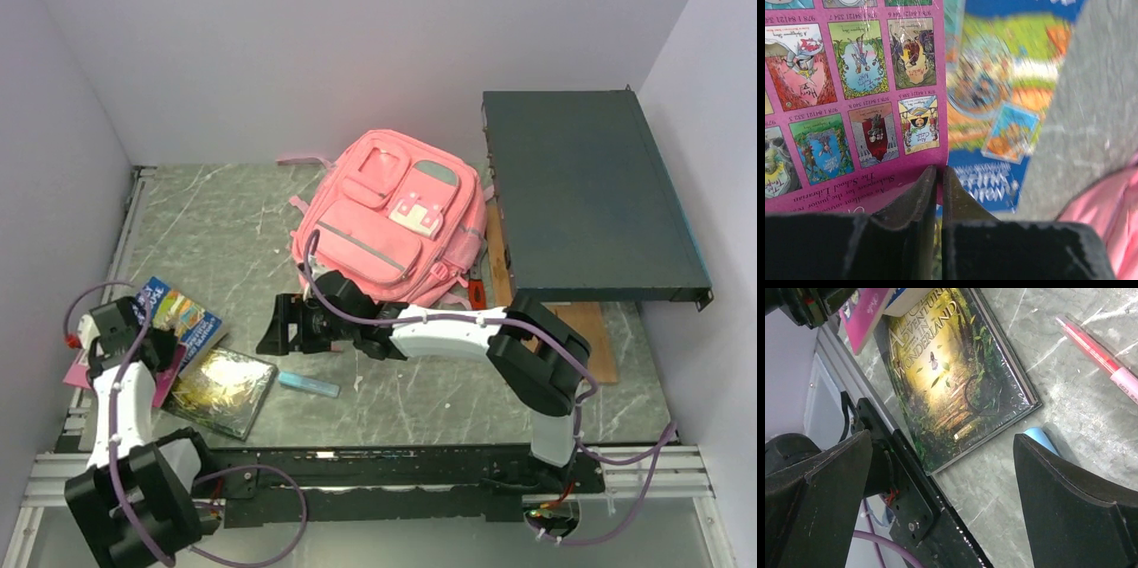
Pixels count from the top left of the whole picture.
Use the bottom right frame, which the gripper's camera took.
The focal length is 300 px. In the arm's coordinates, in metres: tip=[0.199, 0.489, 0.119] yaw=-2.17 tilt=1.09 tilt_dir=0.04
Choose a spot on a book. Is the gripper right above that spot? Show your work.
Book: pixel (941, 444)
Going straight down, the gripper lands at: (1051, 420)
Offset right in the image ≈ -0.105 m
Offset up in the image ≈ -0.032 m
Image right, in the arm's axes = (cos(yaw), sin(yaw)) = (cos(-2.17), sin(-2.17)) = (-0.564, -0.826)
Image up, in the arm's axes = (-sin(yaw), cos(yaw)) = (0.826, -0.564)
Move = offset right × image right + offset up × image up = -0.105 × (-0.564, -0.826) + (-0.032) × (0.826, -0.564) = (0.033, 0.105) m
Goal = tip + move = (0.199, 0.489) + (0.033, 0.105) = (0.232, 0.594) m
Length of the move = √(0.033² + 0.105²) = 0.110 m
Lined up (within 0.02 m)? 0.110 ≥ 0.02, so no
